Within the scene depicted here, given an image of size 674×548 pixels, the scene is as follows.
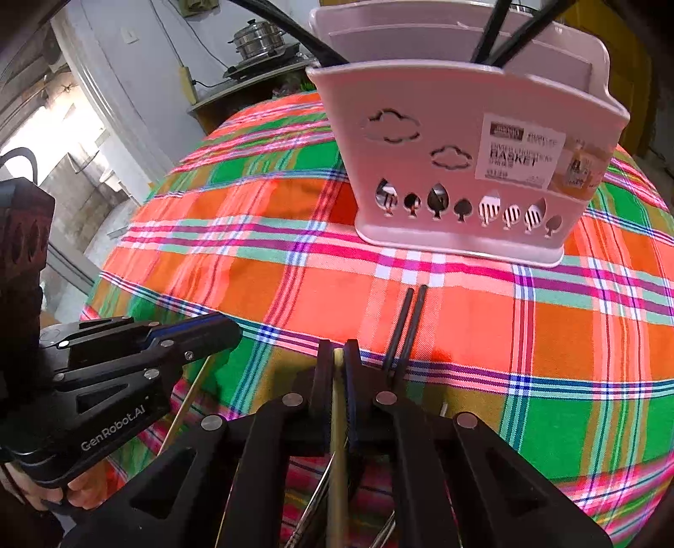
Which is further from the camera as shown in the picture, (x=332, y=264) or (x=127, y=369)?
(x=332, y=264)

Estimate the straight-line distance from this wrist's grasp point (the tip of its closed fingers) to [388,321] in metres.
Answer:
0.031

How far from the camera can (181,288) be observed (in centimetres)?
18.3

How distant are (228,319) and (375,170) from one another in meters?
0.116

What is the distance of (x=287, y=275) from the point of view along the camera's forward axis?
0.163 meters

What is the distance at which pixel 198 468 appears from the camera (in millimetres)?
46

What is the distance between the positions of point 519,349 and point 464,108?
113 millimetres

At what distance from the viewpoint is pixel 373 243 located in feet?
0.524

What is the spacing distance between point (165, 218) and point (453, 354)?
0.318m

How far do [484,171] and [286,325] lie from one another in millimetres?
131

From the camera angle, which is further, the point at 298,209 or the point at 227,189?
the point at 227,189

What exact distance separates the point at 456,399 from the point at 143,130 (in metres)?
1.375

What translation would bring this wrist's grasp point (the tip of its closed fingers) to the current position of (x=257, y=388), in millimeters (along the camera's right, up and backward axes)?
(-44, -21, -1)

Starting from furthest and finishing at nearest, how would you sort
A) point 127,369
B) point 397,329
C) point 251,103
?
1. point 251,103
2. point 397,329
3. point 127,369

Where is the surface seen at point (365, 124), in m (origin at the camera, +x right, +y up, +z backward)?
(0.013, 0.067, -0.096)

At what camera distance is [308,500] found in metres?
0.092

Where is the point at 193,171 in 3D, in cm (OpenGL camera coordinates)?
(-19.8, 15.6, -30.0)

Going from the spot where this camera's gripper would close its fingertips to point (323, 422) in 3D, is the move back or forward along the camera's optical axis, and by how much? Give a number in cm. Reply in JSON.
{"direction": "back", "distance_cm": 5.8}

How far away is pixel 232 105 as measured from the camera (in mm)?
1110

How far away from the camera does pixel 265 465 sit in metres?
0.051

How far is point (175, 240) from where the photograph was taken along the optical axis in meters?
0.223

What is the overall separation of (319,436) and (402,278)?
0.325 ft

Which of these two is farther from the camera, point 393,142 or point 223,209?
point 223,209

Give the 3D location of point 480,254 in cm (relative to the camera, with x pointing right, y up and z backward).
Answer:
(8.5, 1.7, -13.5)

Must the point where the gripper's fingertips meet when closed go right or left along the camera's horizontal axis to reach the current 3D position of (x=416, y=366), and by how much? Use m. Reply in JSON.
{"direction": "right", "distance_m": 0.038}

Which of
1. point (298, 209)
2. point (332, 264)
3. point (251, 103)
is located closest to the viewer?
point (332, 264)

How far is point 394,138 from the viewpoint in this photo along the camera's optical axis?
9.7 cm
